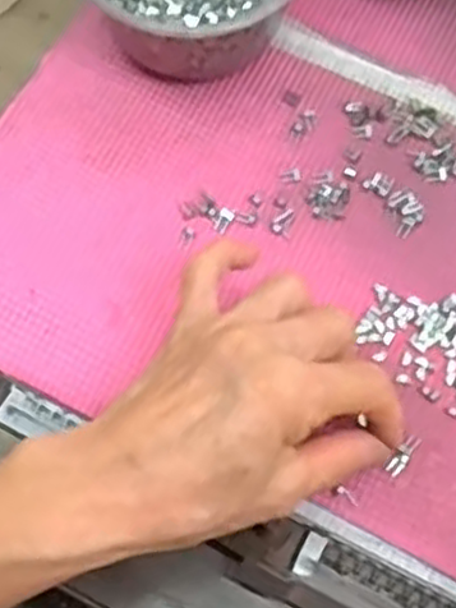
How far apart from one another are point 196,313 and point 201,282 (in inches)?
0.51

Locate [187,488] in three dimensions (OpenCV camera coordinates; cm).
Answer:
(-1.4, 6.3, 28.7)

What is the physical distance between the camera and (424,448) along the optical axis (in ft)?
1.200

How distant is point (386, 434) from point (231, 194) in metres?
0.146

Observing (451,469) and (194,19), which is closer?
(451,469)

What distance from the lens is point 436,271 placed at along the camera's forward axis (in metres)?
0.402

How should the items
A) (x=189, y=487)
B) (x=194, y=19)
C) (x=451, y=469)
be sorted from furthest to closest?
1. (x=194, y=19)
2. (x=451, y=469)
3. (x=189, y=487)

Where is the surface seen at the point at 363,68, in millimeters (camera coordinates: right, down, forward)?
(70, -120, 450)

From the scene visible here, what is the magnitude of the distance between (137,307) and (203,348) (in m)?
0.085

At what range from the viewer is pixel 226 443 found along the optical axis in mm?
289

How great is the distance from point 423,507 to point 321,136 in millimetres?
190

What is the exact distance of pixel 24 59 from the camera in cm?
46.3

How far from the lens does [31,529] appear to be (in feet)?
0.931

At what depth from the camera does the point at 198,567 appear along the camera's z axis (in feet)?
1.174

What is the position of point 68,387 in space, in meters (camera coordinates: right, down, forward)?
(-0.070, 0.037, 0.381)

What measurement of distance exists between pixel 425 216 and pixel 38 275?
184 millimetres

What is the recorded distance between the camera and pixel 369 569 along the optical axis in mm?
334

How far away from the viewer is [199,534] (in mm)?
295

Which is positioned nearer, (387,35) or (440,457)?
(440,457)

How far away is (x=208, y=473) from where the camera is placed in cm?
28.7

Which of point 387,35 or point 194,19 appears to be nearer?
point 194,19

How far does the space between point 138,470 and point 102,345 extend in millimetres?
107

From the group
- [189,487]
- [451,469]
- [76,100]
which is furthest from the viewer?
[76,100]
